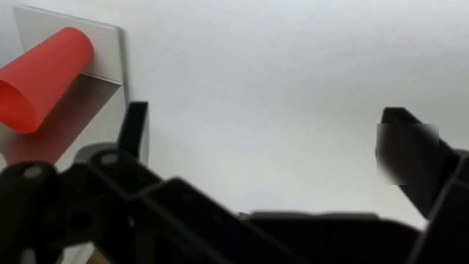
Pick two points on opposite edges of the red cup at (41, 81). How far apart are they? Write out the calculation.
Physical size ≈ 7.7 cm
Edges: (24, 53), (56, 103)
Size in pixels = √((56 − 24)² + (103 − 53)²) = 59 px
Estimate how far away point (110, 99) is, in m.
0.629
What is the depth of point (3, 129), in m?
0.578
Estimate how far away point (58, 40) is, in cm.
60.3
